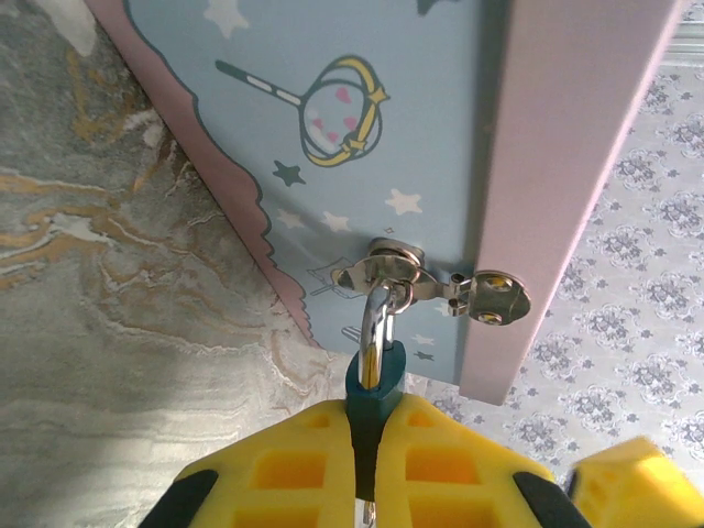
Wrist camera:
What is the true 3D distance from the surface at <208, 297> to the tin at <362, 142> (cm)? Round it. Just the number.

6

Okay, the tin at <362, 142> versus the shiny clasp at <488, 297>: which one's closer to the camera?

tin

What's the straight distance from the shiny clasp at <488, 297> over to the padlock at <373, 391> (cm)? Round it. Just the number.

3

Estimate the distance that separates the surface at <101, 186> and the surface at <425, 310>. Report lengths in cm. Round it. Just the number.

8

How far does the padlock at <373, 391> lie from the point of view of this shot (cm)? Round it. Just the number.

8

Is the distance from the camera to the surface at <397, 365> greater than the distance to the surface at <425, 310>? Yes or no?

no

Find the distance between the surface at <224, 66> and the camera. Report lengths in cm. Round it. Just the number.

6

